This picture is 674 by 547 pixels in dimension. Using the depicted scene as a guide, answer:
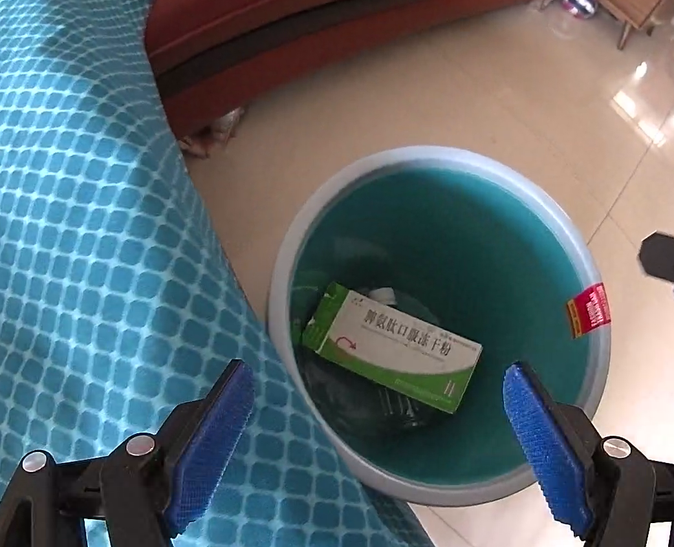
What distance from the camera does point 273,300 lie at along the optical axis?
0.21 m

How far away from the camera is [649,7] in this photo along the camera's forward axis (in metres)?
0.93

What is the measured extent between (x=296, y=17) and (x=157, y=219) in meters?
0.53

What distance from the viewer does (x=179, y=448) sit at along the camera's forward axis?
2.94 inches

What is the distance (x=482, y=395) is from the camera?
0.34 m

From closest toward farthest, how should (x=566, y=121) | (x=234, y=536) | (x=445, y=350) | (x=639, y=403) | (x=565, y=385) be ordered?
(x=234, y=536), (x=565, y=385), (x=445, y=350), (x=639, y=403), (x=566, y=121)

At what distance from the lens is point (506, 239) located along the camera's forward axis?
0.30 metres

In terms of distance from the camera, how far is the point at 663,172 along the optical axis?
0.93 m

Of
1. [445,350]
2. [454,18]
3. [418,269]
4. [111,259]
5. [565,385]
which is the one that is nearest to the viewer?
[111,259]

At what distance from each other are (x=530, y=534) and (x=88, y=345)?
0.77 metres

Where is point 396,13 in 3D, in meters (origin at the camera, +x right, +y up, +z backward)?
(0.106, 0.517, -0.662)

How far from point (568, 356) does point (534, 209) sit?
0.379ft

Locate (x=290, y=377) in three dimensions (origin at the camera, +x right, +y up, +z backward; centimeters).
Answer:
(-2.0, -4.4, -16.3)

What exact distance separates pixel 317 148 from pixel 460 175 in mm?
549

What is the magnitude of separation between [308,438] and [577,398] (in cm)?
19.1

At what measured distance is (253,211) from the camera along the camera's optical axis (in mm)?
709

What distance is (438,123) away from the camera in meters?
0.84

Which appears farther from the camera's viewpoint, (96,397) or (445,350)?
(445,350)

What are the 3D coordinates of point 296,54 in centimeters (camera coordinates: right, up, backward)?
(-7.7, 37.7, -61.3)

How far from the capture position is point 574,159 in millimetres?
878

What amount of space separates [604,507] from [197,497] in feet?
0.27

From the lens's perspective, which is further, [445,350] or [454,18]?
[454,18]

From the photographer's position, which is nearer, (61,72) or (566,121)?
(61,72)
